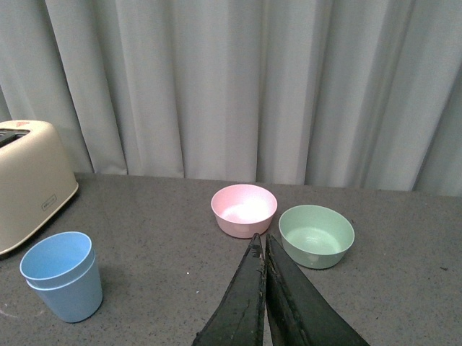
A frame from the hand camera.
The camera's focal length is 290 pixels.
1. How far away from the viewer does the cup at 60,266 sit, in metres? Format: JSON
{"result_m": 0.373}
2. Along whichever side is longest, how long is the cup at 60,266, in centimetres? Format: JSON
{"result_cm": 11.4}
